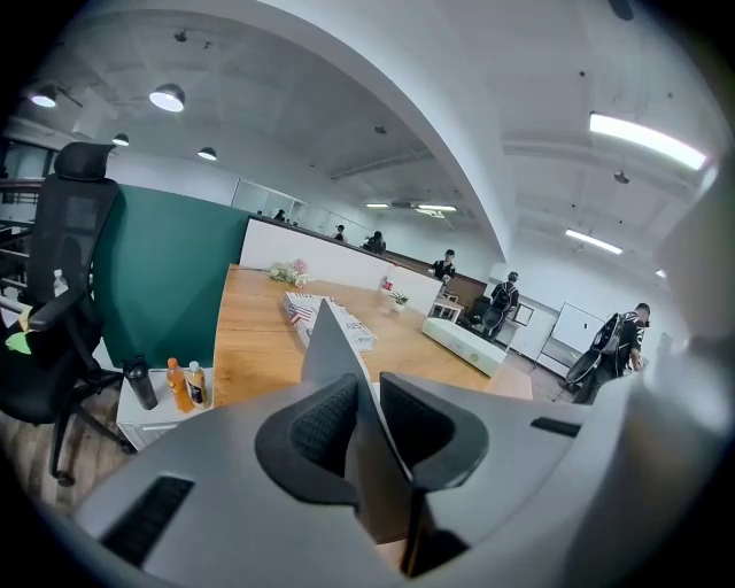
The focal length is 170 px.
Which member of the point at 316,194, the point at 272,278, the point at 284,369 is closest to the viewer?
the point at 284,369

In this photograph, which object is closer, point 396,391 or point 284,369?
point 396,391

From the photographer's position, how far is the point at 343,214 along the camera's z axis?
5.344 metres

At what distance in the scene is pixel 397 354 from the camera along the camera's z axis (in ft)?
1.444

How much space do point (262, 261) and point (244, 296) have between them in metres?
0.324

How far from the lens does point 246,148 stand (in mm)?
3175

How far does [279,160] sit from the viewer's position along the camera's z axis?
12.398ft

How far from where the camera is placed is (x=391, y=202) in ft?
17.380

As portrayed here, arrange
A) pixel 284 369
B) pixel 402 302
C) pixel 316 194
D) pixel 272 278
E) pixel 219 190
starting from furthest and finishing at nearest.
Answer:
pixel 316 194, pixel 219 190, pixel 402 302, pixel 272 278, pixel 284 369

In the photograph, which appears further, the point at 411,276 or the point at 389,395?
the point at 411,276

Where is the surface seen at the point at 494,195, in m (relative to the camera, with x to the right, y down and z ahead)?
(2.023, -1.494, 2.141)

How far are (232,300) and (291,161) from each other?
5411 millimetres

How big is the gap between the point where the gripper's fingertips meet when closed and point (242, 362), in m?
0.240

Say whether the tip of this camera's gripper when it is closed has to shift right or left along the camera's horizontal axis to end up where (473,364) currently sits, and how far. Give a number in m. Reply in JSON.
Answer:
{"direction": "right", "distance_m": 0.356}

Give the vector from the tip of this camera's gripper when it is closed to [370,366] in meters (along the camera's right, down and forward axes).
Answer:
(0.003, 0.109, 0.240)

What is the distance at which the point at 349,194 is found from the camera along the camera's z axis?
17.534 ft

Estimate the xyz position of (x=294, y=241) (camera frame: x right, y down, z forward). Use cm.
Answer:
(-32.2, -22.5, 74.3)

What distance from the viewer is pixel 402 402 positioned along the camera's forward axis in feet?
0.276

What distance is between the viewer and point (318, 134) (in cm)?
306.1

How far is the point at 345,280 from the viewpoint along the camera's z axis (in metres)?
0.991

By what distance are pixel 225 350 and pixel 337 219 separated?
221.10 inches

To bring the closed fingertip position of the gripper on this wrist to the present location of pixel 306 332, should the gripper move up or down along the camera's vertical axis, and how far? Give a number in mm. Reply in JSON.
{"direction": "down", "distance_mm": 31}

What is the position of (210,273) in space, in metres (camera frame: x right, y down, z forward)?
(-0.681, -0.075, 0.614)

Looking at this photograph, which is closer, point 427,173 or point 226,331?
point 226,331

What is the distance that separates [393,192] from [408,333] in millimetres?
5647

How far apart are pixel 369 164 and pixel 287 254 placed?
4.451m

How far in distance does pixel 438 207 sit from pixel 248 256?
4.877 m
